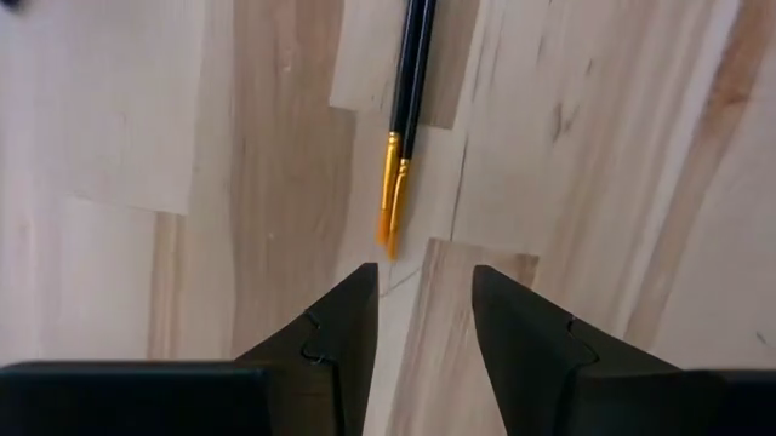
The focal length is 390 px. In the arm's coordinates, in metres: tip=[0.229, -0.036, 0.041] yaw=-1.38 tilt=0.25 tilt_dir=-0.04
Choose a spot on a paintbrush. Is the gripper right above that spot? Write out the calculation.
Paintbrush: at (400, 135)
Going straight down, the gripper lands at: (411, 260)
Gap right in the picture ≈ -0.005 m
Gap up in the picture ≈ 0.046 m
Picture right, in the arm's axes = (cos(yaw), sin(yaw)) = (cos(-1.38), sin(-1.38)) = (0.190, -0.982)
Picture up, in the arm's axes = (-sin(yaw), cos(yaw)) = (0.982, 0.190)
Move = gap right × picture right + gap up × picture up = -0.005 × (0.190, -0.982) + 0.046 × (0.982, 0.190) = (0.044, 0.014) m
Target = tip + move = (0.229, -0.036) + (0.044, 0.014) = (0.273, -0.022) m
Length of the move = √(0.044² + 0.014²) = 0.046 m
Lined up (within 0.02 m)? 0.046 ≥ 0.02, so no
